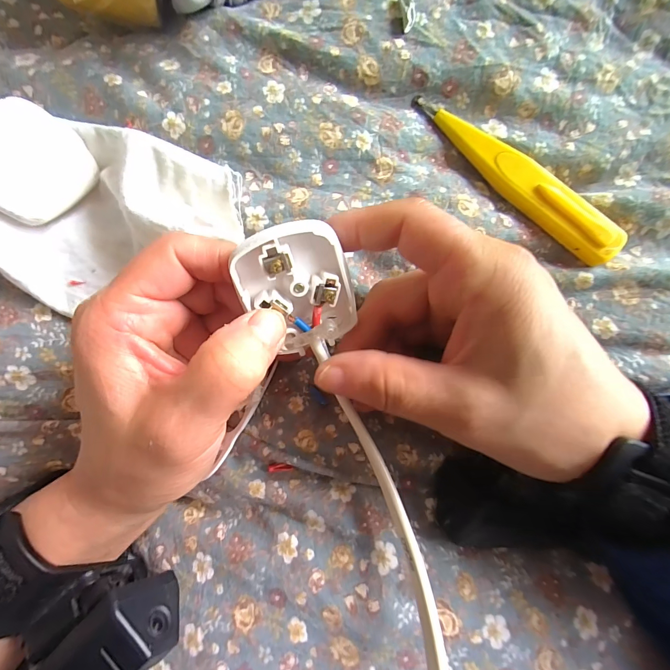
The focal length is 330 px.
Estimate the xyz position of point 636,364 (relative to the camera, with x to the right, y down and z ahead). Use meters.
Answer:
(0.147, 0.014, 0.159)

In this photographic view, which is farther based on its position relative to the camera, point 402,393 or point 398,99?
point 398,99

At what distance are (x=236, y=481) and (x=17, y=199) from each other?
0.169 metres

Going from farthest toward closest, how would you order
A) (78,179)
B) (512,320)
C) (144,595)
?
(78,179) > (144,595) > (512,320)

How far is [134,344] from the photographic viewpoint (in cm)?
11.9

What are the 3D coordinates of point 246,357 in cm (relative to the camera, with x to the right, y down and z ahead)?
(-3.0, 0.8, 11.0)

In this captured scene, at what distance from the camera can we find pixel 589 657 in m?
0.148

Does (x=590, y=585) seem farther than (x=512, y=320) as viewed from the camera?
Yes

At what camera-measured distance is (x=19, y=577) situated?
128mm

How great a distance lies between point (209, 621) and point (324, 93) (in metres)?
0.265

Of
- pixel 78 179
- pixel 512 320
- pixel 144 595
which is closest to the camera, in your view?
pixel 512 320

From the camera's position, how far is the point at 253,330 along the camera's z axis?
118 millimetres

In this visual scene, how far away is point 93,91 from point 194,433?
7.27 inches

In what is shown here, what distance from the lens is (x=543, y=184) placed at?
15.9cm

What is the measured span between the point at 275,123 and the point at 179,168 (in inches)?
2.14

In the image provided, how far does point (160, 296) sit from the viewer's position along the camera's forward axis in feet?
0.413

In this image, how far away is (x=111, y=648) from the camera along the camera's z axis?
0.129 meters

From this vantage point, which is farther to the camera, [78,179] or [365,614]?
[78,179]

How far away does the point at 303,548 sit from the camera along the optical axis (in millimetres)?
154

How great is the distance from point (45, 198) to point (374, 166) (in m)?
0.163

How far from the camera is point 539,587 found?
0.494ft

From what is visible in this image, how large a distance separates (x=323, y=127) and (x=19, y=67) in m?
0.157

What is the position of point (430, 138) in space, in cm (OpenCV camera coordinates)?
(5.0, -10.4, 17.2)
